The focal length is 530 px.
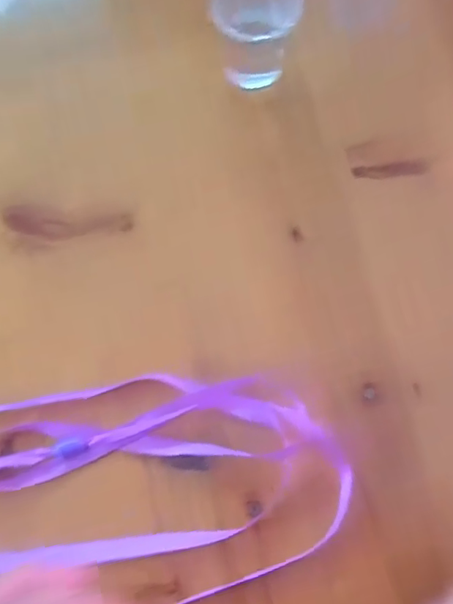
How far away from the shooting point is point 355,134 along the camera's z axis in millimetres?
334

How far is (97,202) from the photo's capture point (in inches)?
12.69

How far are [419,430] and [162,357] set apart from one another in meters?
0.140

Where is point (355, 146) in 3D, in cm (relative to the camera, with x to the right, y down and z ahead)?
(8.0, -9.6, 33.0)

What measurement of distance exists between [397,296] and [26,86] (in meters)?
0.269

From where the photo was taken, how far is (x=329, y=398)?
27.8 centimetres

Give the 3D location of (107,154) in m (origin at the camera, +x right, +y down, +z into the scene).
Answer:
(-0.074, -0.092, 0.335)

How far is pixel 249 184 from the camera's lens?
0.324 m

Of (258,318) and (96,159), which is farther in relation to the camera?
(96,159)

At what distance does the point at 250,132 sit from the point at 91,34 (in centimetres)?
13.1

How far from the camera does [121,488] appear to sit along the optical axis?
10.40 inches

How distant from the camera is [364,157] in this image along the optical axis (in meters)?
0.327

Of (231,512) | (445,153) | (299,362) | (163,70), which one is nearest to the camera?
(231,512)

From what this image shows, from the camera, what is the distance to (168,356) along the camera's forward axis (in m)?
0.285

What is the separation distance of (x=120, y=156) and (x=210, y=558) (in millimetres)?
237

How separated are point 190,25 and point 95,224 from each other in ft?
0.511

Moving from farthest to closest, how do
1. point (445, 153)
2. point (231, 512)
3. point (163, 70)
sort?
point (163, 70), point (445, 153), point (231, 512)

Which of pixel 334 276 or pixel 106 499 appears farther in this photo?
pixel 334 276

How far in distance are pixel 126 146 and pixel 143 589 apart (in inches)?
9.87

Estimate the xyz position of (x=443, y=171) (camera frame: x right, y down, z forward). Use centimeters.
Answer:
(12.8, -7.7, 31.5)

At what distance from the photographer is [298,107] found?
1.132ft

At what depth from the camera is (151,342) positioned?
0.289 metres
